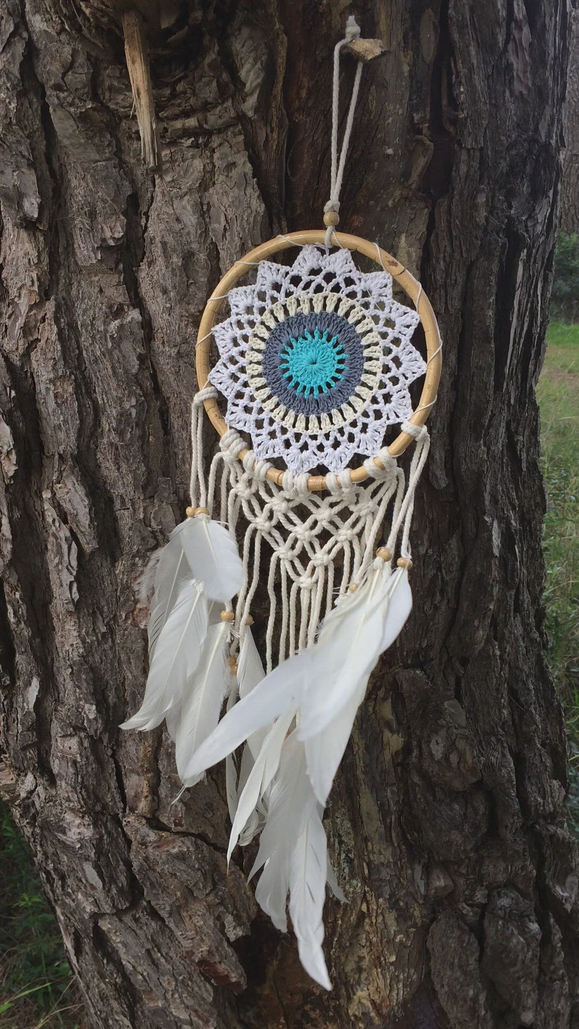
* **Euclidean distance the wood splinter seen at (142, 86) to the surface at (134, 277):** 5.3 inches
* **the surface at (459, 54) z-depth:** 21.4 inches
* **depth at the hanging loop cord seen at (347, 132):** 20.5 inches
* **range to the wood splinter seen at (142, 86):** 20.3 inches
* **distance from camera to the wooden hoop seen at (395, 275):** 21.2 inches
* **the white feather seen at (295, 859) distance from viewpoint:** 22.8 inches
